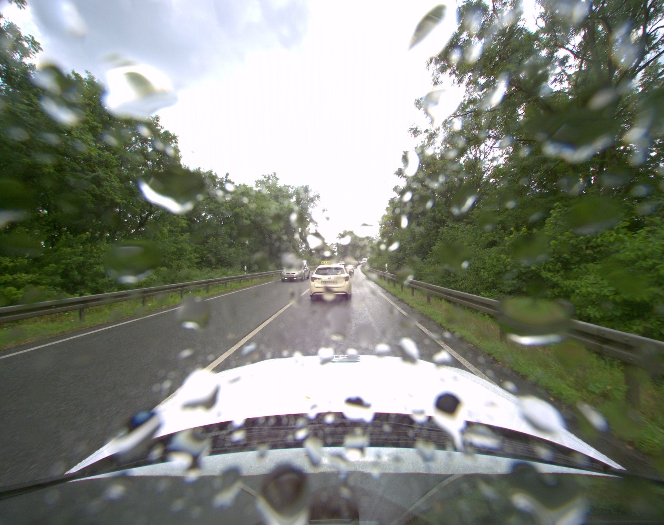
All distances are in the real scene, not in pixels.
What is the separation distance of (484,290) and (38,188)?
1682 cm

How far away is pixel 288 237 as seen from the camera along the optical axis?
126 feet

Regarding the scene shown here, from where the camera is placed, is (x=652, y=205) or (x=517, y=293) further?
(x=652, y=205)

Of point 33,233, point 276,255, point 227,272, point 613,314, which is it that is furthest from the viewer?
point 276,255

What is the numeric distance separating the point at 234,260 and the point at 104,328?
15.3 meters

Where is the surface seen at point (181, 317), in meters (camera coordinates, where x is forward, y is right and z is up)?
(7.23, -4.52, -1.61)

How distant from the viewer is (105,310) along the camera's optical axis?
804 centimetres

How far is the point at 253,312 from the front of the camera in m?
7.71

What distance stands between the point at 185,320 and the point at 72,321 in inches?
129

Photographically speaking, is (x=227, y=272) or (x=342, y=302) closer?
(x=342, y=302)

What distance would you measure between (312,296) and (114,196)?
8.25 meters

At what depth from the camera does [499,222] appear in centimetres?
1031

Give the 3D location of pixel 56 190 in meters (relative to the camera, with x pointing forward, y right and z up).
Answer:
(9.09, -10.24, 2.56)

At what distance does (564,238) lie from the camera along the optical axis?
20.1 feet

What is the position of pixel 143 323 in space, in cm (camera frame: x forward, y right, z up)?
(644, -500, -161)

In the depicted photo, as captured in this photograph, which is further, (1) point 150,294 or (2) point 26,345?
(1) point 150,294

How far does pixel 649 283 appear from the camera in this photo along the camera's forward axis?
12.2 feet

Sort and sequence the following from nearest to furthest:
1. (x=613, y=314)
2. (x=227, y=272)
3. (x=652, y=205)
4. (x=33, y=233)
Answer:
(x=613, y=314) → (x=652, y=205) → (x=33, y=233) → (x=227, y=272)

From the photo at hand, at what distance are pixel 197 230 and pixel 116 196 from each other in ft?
39.9

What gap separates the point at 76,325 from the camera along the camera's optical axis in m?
6.25

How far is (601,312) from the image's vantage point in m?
4.16

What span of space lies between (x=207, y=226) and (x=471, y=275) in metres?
19.9

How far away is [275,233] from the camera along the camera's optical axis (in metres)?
32.3
